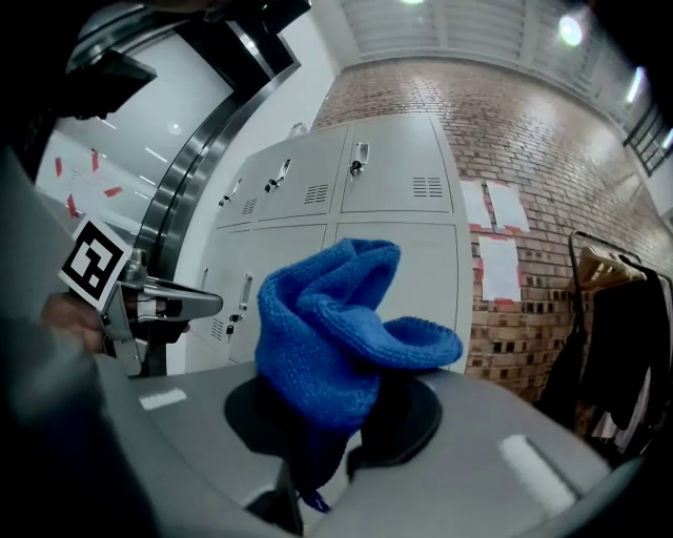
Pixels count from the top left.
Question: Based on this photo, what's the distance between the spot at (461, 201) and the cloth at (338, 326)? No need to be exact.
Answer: around 39 cm

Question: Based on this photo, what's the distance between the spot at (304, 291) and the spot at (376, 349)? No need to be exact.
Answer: around 4 cm

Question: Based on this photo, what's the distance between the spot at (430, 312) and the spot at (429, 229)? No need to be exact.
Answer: around 16 cm

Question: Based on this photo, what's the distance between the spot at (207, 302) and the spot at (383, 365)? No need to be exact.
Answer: around 21 cm

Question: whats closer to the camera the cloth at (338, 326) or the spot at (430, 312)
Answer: the cloth at (338, 326)

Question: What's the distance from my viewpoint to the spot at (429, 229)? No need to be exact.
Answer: around 29 cm

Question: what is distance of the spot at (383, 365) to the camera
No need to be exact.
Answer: around 6 cm

